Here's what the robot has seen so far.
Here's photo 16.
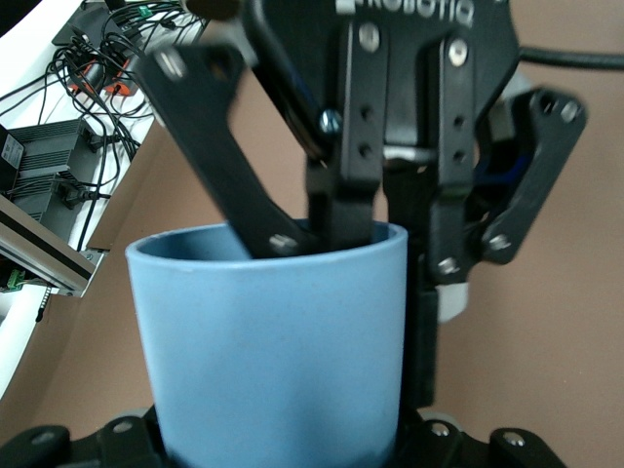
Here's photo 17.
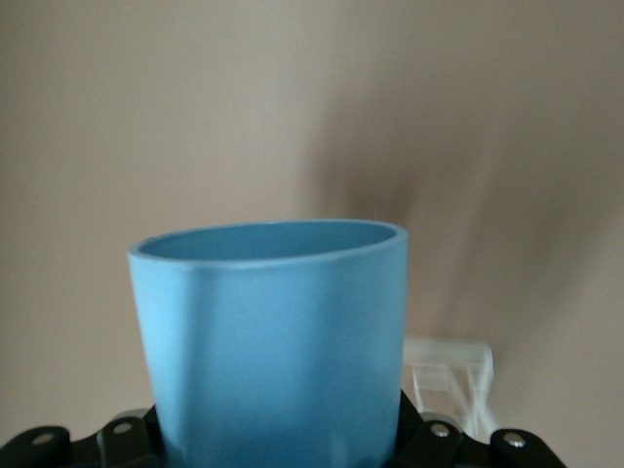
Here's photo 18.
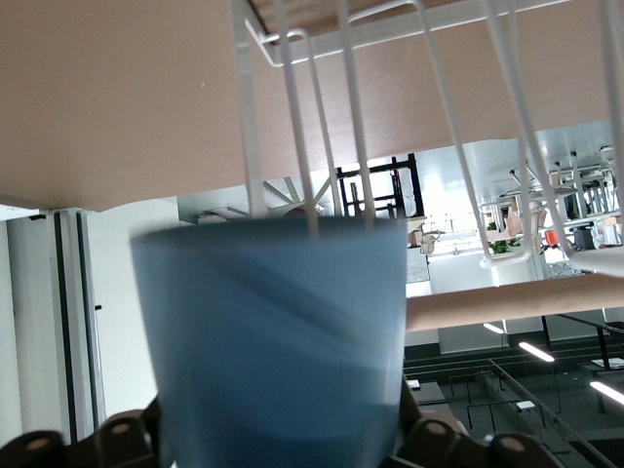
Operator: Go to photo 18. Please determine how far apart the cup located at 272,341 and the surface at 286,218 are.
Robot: 3.0 cm.
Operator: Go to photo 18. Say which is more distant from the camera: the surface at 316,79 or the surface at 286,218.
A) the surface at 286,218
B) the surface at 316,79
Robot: B
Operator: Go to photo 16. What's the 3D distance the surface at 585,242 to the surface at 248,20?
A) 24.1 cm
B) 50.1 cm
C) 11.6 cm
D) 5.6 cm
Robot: B
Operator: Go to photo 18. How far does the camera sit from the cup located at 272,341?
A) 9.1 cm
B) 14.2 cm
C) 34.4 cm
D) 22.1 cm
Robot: A
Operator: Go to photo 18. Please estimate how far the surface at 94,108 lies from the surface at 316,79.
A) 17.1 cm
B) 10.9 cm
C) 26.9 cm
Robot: A
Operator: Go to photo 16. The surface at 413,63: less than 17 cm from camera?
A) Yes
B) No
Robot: A
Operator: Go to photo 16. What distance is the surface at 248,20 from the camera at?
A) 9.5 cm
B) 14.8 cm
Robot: A
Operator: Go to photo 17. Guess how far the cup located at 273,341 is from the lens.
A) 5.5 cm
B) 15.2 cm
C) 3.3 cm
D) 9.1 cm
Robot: D
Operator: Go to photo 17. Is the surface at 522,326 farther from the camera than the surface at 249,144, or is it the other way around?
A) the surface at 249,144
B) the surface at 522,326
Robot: B
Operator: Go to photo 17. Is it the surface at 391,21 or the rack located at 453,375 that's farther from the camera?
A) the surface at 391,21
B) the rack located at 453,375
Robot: B
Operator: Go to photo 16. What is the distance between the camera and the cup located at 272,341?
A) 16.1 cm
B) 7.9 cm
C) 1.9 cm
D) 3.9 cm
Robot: B
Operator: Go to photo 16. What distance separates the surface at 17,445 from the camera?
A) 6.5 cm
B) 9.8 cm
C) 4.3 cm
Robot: B
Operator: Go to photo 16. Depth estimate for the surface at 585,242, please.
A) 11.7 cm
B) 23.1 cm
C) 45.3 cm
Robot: C
